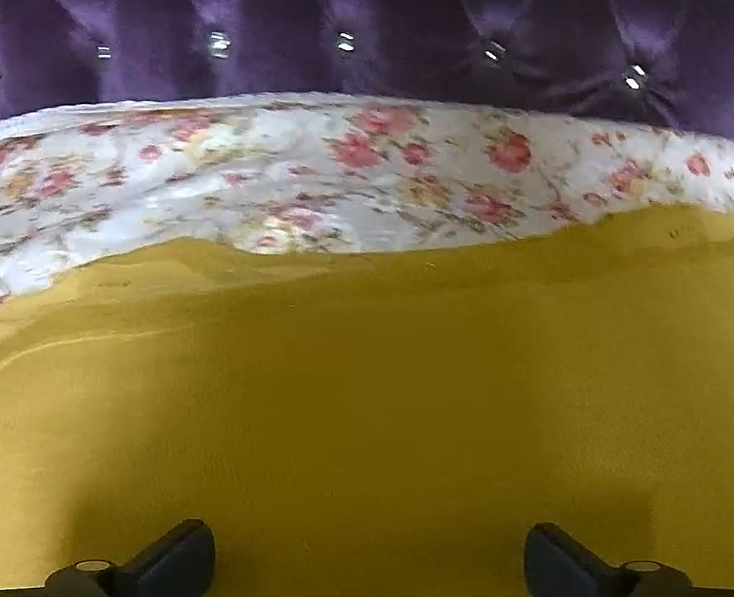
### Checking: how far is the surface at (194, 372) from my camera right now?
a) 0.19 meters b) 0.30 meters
a

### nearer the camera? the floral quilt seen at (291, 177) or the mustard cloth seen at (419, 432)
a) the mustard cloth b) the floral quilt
a

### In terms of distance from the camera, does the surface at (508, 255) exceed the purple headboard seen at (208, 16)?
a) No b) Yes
a

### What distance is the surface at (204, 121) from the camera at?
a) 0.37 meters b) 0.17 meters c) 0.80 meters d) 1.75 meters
a

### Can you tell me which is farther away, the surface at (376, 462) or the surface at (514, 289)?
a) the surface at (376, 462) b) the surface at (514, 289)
b

